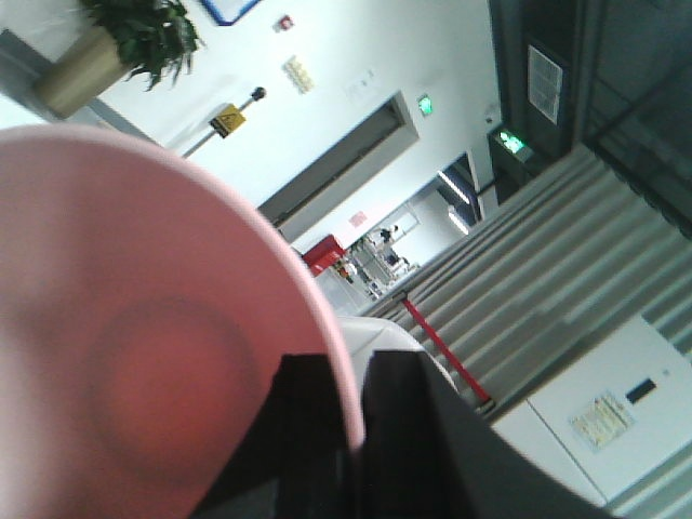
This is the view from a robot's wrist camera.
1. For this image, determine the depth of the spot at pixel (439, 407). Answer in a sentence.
Its depth is about 8.9cm.
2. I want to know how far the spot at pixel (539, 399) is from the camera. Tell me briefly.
272.0cm.
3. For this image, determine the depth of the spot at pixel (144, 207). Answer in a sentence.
The spot at pixel (144, 207) sits about 12.7cm away.
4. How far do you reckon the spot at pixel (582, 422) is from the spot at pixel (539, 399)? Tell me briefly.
About 21.6cm.
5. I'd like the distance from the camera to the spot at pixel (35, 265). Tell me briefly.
Around 14.1cm.
